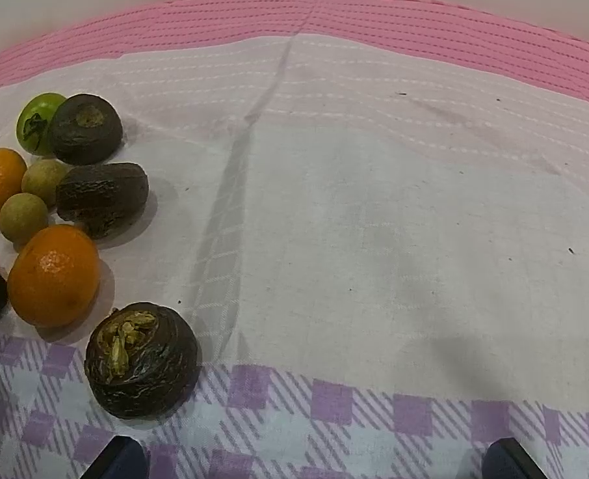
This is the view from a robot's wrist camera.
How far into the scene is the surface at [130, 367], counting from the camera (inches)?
4.1 in
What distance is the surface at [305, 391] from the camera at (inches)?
4.4 in
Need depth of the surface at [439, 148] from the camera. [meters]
0.186 m
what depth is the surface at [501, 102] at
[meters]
0.224 m
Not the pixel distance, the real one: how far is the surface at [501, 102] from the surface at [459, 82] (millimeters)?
31 mm
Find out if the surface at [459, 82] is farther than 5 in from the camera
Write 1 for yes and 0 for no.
1
